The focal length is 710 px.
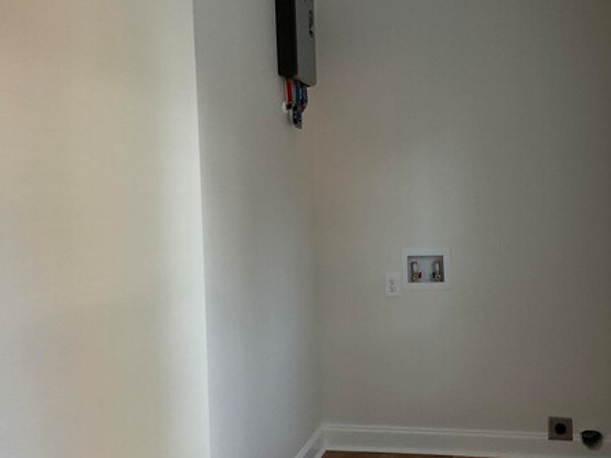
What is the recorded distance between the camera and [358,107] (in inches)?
126

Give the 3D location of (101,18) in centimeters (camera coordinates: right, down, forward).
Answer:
(-28, -29, 101)

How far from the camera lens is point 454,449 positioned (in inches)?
123

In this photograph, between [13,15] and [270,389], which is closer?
[13,15]

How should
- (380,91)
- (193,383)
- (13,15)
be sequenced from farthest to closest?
(380,91) > (193,383) > (13,15)

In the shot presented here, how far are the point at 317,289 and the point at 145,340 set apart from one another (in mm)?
2193

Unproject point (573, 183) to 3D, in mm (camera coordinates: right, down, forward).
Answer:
(1140, -194, 2948)

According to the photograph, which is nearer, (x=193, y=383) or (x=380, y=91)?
(x=193, y=383)

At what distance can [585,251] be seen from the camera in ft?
9.69

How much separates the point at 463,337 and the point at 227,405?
129cm

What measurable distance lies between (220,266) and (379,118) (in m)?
1.27

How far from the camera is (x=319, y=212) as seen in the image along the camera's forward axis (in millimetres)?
3264

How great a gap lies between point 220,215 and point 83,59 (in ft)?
4.18

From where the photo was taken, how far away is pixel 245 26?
7.99 ft

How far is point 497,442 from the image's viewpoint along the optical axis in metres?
3.08

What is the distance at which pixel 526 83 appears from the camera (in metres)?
2.98

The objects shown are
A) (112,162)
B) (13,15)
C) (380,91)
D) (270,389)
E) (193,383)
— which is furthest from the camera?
(380,91)

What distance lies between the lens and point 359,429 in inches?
128

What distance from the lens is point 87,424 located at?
96 centimetres

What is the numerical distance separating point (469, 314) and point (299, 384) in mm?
810

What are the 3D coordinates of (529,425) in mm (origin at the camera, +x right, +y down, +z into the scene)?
(982, 865, 3052)

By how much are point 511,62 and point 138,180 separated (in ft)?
7.58
